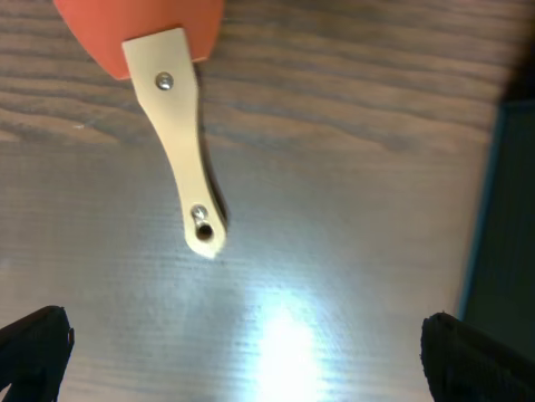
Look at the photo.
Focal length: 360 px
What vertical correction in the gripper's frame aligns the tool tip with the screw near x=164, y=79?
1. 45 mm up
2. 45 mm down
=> 1
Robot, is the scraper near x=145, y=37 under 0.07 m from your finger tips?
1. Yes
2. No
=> 2
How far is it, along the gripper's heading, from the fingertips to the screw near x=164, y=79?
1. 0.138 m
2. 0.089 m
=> 1
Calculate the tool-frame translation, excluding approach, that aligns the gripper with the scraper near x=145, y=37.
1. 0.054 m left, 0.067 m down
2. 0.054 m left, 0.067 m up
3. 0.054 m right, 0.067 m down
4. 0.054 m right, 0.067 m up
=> 2
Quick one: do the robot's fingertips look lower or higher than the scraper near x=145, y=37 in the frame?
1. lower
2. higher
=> 1
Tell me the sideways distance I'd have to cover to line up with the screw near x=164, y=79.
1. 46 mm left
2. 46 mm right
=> 1
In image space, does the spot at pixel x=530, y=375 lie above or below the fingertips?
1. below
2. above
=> 1
